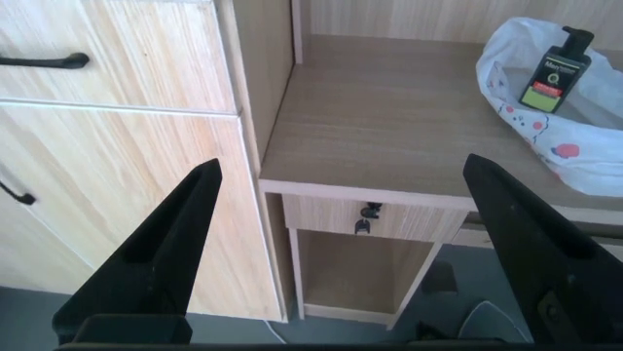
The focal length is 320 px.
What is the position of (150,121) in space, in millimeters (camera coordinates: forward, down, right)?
(404, -80, -207)

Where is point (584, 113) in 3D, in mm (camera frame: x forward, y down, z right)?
(536, -121, 467)

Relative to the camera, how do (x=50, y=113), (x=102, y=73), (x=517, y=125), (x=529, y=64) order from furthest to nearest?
1. (x=529, y=64)
2. (x=517, y=125)
3. (x=50, y=113)
4. (x=102, y=73)

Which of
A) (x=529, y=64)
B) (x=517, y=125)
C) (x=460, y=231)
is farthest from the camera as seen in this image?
(x=529, y=64)

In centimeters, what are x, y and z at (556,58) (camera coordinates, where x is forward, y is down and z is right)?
(50.8, -20.3, 39.7)

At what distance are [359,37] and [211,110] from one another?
502 millimetres

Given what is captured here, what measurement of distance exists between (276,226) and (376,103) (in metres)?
0.300

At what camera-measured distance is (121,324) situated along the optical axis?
6.5 centimetres

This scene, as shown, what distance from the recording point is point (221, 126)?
39.8cm

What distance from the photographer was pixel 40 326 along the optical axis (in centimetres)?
102.4

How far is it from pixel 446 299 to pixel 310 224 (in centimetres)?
74.5

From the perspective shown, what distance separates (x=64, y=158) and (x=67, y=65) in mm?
201

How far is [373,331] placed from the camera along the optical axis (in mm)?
1006

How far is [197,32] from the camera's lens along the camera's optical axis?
0.311m

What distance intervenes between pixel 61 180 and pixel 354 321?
2.854 ft

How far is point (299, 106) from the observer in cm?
58.0

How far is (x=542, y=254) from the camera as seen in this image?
8.5cm

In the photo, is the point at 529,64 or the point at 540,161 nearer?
the point at 540,161

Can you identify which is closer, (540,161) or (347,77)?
(540,161)

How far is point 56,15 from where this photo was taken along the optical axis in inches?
12.37

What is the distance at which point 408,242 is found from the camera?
81.5 cm

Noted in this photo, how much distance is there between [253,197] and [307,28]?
1.355ft

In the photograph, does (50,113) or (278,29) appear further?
(278,29)
